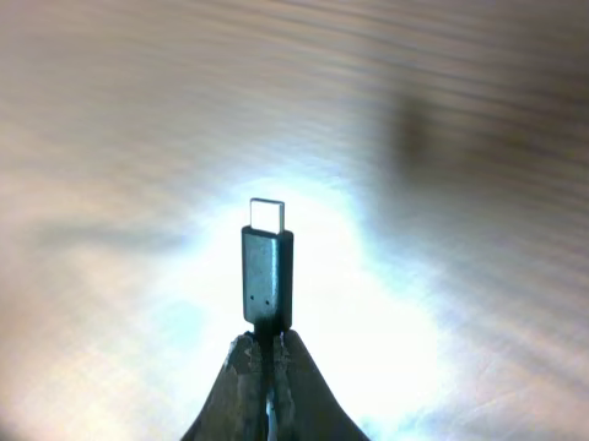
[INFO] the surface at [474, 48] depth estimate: 12.5cm.
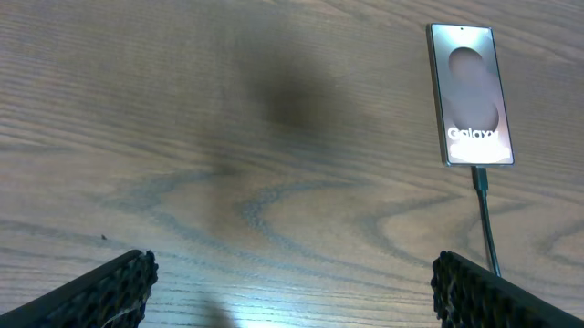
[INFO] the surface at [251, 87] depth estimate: 28.0cm.
